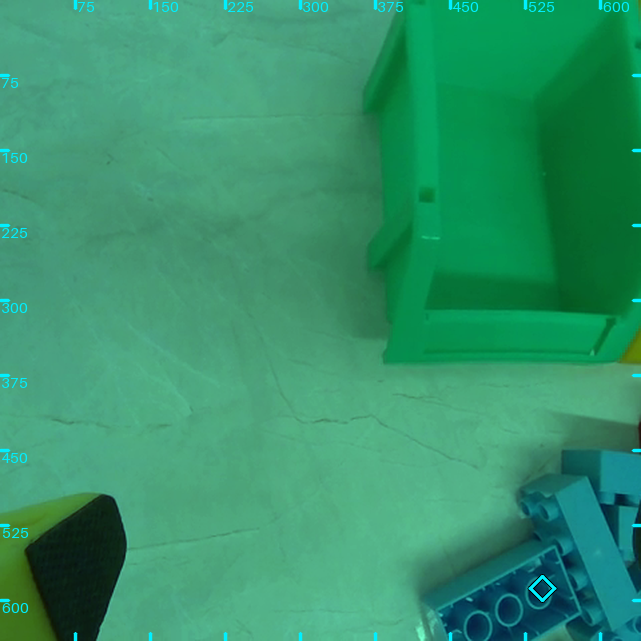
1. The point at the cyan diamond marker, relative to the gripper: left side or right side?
Right, as far as I can tell.
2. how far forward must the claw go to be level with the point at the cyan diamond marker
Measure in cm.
8.9cm from the fingertips.
